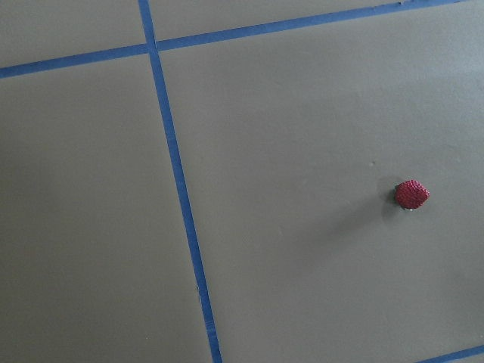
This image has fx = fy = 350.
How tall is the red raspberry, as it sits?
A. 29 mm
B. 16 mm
A
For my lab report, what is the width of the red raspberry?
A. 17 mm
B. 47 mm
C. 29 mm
C
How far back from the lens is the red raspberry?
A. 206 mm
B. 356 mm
B
